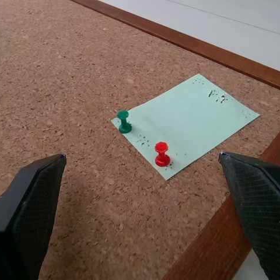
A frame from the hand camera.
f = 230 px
Q1. From the camera, how far is pixel (207, 220), in m?
A1. 0.101

Q2. Need depth of pixel (233, 90) from the camera. I need it in m.
A2. 0.159

Q3. Please report the distance between the lens and the note near (193, 120). I need it in m.
A3. 0.139

Q4. Judging by depth only, is pixel (96, 16) nearer to the viewer than pixel (172, 115)?
A4. No.

Q5. So how far is the note near (193, 120) from pixel (262, 122), in m?
A5. 0.041

